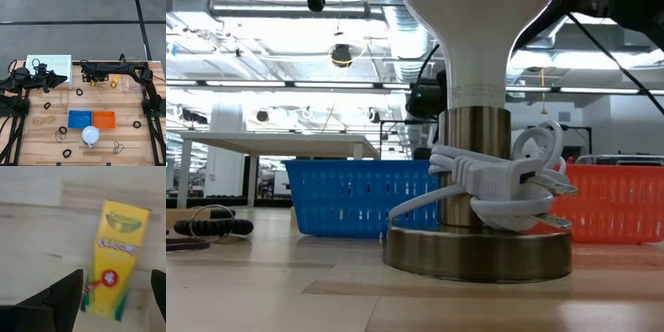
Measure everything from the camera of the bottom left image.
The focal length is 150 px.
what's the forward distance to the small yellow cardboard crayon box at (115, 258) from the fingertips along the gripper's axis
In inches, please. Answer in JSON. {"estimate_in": 0.6}
